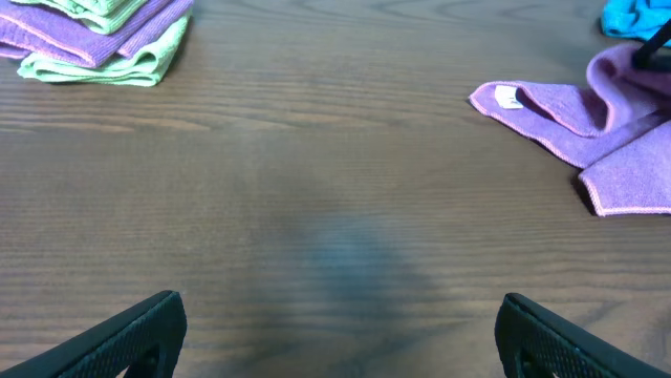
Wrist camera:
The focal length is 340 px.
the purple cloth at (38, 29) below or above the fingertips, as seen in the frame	above
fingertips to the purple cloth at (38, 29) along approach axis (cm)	23.9
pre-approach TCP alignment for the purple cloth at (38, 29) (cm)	25.0 to the left; 6.8 up
